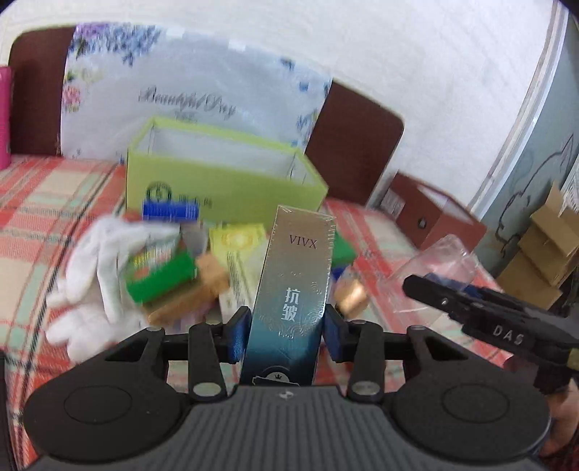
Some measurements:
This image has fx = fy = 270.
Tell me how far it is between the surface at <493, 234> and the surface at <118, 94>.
approximately 1.393 m
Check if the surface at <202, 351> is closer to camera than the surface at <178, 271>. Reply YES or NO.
YES
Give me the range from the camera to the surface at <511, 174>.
approximately 0.741 m
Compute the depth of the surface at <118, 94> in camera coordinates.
approximately 0.337 m
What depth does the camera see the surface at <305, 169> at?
approximately 0.449 m
